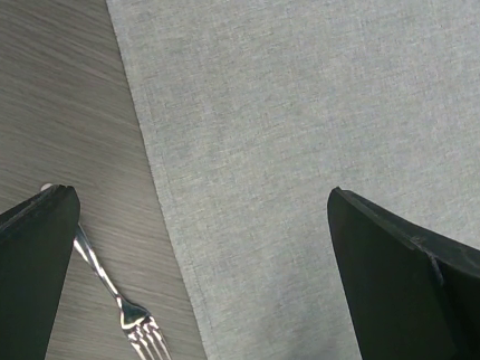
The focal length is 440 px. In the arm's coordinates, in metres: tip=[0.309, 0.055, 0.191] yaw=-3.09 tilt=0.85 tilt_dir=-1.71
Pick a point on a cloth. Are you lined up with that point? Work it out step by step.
Cloth: at (368, 45)
Where the gripper would land, going straight down: (154, 158)
Offset right in the picture ≈ 0.171 m
Offset up in the picture ≈ 0.088 m
Picture right, in the arm's axes = (cos(yaw), sin(yaw)) = (cos(-3.09), sin(-3.09)) = (-0.999, -0.052)
Picture up, in the arm's axes = (-sin(yaw), cos(yaw)) = (0.052, -0.999)
Move = offset right × picture right + offset up × picture up = 0.171 × (-0.999, -0.052) + 0.088 × (0.052, -0.999) = (-0.166, -0.097) m
Target = tip + move = (0.309, 0.055) + (-0.166, -0.097) = (0.143, -0.042) m
Distance to move = √((-0.166)² + (-0.097)²) = 0.192 m
Lined up (within 0.02 m)? 0.192 ≥ 0.02, so no
